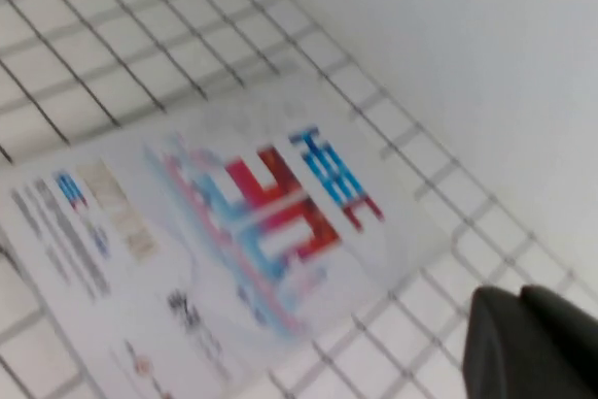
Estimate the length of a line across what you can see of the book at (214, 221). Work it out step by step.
Real size: about 19.7 cm
Endpoints: (153, 119), (291, 351)
Size in pixels = sqrt((291 - 153)^2 + (351 - 119)^2) = 270 px
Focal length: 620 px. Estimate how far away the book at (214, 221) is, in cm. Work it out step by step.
Distance = focal length * real size / size in pixels = 620 * 19.7 / 270 = 45.2 cm
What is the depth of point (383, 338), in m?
0.45
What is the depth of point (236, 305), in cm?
41.7
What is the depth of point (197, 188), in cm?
45.4
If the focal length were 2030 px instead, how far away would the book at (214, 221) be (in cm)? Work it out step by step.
Distance = focal length * real size / size in pixels = 2030 * 19.7 / 270 = 148.1 cm
